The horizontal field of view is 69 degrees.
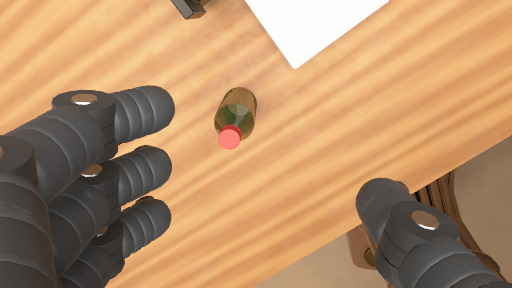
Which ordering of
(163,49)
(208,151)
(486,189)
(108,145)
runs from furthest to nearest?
(486,189)
(208,151)
(163,49)
(108,145)

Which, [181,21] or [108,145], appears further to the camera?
[181,21]

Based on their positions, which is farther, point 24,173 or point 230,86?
point 230,86

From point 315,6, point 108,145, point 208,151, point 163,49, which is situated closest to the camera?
point 108,145

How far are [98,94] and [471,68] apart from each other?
2.519ft

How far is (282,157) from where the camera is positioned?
0.784 meters

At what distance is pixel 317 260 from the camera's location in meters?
1.763

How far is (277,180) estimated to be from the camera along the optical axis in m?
0.802

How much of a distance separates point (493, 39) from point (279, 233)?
1.892 feet

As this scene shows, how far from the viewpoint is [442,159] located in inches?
30.49

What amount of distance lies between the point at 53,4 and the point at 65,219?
0.738 m

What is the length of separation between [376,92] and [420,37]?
126mm

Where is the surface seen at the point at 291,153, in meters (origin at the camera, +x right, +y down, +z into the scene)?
(0.074, 0.020, 0.780)

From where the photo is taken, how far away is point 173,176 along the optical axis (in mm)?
806

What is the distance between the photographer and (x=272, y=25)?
68.1 centimetres

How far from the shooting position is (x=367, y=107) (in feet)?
2.434

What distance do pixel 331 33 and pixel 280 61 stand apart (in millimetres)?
107

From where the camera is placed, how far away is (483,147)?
763 mm

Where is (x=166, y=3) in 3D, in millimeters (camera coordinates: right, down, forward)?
(-165, -259, 687)

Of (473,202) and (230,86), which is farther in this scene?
(473,202)

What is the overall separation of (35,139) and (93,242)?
0.049 meters

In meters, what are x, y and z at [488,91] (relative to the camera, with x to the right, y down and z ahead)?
(0.452, -0.102, 0.724)

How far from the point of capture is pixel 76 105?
0.098m
